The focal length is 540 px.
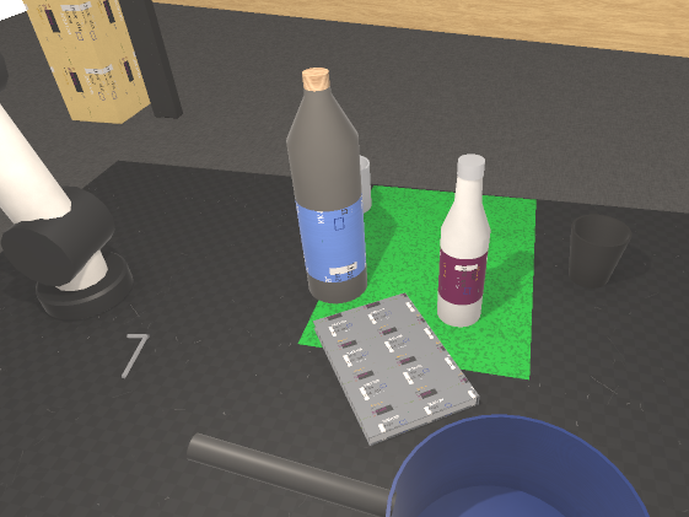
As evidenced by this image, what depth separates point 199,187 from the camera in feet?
3.537

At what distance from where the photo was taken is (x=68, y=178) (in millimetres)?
2638

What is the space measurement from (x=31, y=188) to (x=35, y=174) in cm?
1.8

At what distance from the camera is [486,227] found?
2.106 feet

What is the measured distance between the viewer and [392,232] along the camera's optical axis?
908mm

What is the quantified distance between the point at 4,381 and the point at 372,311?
48.1cm

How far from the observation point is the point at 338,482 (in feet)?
1.387

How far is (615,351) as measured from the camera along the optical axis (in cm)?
66.3

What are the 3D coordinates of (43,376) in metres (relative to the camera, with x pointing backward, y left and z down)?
(-0.709, 0.385, 0.152)

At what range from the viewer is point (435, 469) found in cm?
49.0

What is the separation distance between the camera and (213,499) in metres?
0.551

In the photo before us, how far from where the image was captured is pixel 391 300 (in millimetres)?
750

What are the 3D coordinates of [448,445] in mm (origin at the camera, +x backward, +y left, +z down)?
(-478, -95, 170)

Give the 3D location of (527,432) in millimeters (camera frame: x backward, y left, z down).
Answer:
(-471, -165, 157)
